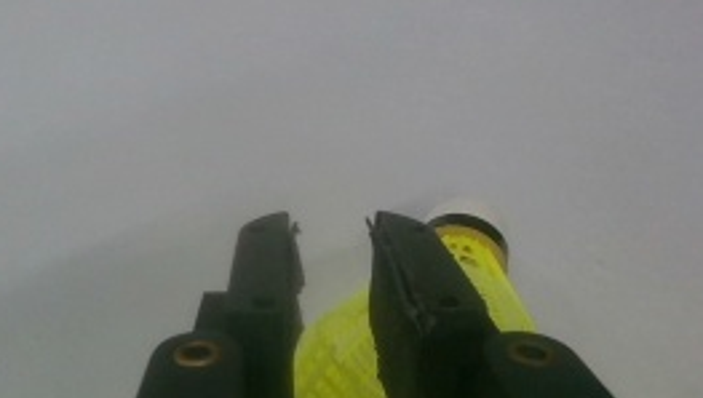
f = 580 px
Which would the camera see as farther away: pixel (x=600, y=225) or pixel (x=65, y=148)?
pixel (x=600, y=225)
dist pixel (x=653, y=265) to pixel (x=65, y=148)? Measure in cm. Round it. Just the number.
20
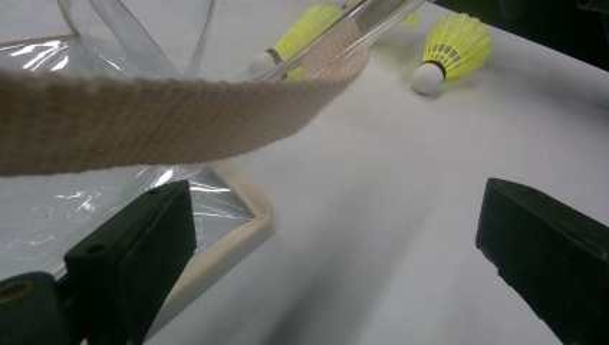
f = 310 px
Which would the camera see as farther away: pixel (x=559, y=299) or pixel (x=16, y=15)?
pixel (x=16, y=15)
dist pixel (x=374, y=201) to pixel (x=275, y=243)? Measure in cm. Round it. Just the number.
7
